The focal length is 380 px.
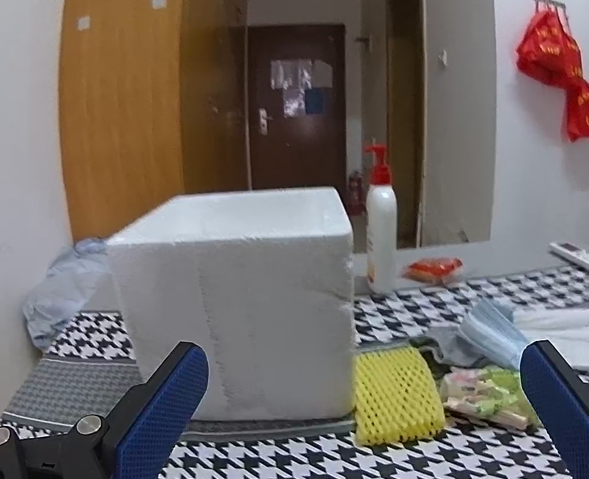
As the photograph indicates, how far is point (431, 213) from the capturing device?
2103 millimetres

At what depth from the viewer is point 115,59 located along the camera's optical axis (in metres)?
1.297

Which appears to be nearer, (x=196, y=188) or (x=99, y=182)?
(x=99, y=182)

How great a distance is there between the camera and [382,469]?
0.230 metres

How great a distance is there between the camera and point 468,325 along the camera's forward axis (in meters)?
0.333

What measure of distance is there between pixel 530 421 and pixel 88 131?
1682 millimetres

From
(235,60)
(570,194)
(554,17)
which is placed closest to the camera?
(554,17)

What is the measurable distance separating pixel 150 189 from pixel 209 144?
23.62 inches

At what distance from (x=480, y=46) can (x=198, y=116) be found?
1.329 metres

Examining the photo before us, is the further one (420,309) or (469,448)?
(420,309)

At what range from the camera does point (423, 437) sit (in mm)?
252

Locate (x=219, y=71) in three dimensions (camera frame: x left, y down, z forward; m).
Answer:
(0.509, -1.043, 2.187)

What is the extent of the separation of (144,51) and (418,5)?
1.886 metres

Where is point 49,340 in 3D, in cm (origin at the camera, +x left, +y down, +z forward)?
(84.0, 33.1, 103.8)

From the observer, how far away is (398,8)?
2.450 metres

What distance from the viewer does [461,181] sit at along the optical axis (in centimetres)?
168.3

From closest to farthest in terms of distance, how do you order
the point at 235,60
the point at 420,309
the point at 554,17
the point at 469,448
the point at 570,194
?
1. the point at 469,448
2. the point at 420,309
3. the point at 554,17
4. the point at 570,194
5. the point at 235,60

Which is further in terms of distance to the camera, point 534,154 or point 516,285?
point 534,154

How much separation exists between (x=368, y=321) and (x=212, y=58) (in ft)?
6.443

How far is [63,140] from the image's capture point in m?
1.384

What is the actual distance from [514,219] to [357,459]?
59.70 inches

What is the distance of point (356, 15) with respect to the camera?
3.480 metres

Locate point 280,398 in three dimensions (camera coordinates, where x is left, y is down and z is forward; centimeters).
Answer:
(1.5, 12.5, 28.0)
